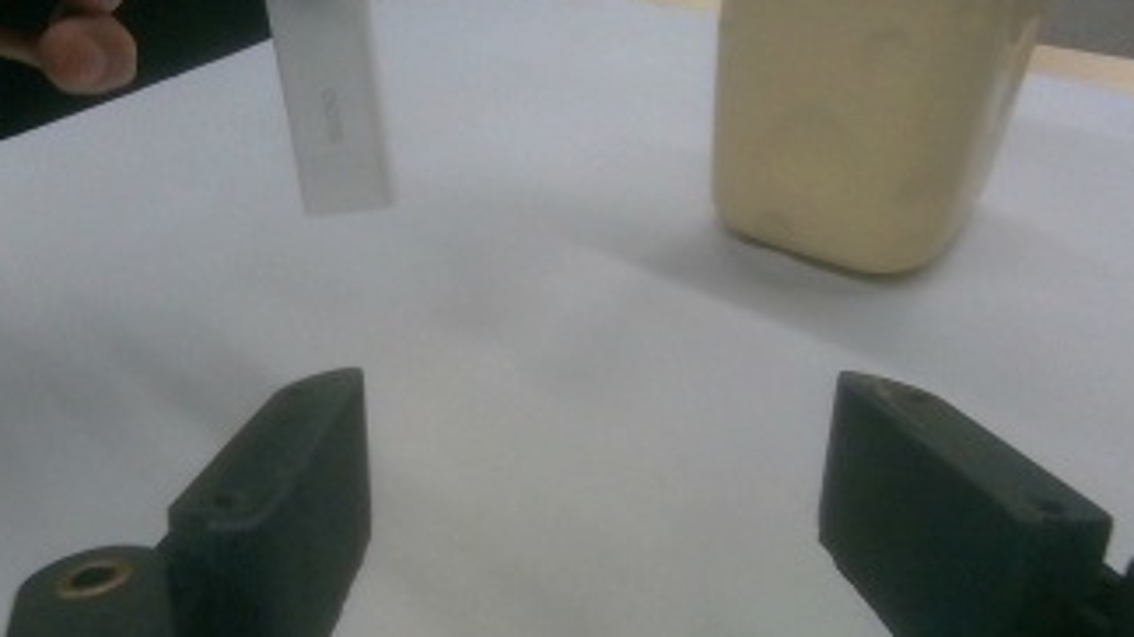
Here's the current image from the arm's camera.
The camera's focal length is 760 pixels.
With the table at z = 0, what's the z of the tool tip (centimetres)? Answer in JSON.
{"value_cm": 8.7}
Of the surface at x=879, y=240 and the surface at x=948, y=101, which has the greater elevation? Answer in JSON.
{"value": "surface at x=948, y=101"}
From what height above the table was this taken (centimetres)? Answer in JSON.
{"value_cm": 16.8}
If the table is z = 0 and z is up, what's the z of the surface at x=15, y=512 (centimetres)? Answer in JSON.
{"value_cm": 0.0}
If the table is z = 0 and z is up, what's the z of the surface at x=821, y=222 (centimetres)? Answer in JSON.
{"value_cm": 2.2}
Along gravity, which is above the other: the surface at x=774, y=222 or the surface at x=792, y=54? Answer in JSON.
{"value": "surface at x=792, y=54"}
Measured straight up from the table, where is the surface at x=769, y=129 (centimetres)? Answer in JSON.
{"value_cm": 5.1}
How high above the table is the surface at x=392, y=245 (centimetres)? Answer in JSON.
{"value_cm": 0.0}
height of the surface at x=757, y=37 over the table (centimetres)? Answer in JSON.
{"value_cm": 7.9}
